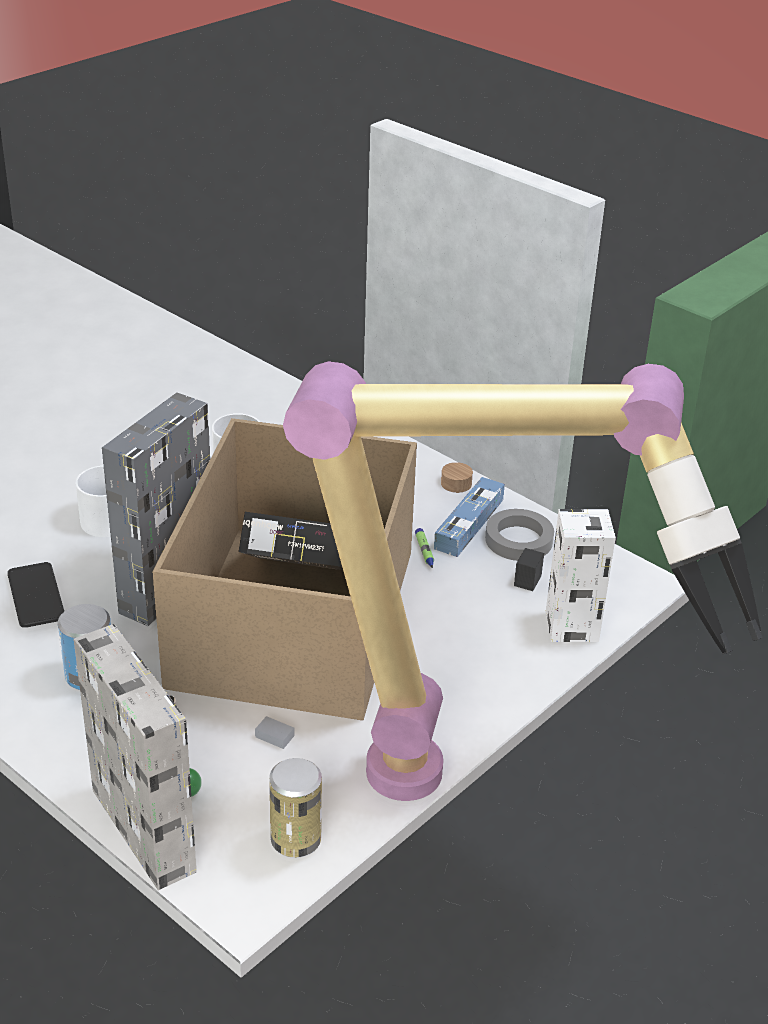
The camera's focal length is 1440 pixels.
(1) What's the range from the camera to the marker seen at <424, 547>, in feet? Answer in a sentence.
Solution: From the lens, the marker seen at <424, 547> is about 7.8 feet away.
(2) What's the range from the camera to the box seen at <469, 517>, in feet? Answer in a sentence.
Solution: From the lens, the box seen at <469, 517> is about 7.9 feet away.
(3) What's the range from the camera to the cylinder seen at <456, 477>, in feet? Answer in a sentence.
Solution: From the lens, the cylinder seen at <456, 477> is about 8.2 feet away.
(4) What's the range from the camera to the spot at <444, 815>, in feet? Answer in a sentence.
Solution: From the lens, the spot at <444, 815> is about 10.2 feet away.
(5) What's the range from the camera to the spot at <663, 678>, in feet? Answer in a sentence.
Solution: From the lens, the spot at <663, 678> is about 11.4 feet away.
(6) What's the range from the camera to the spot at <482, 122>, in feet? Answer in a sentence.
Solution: From the lens, the spot at <482, 122> is about 20.9 feet away.
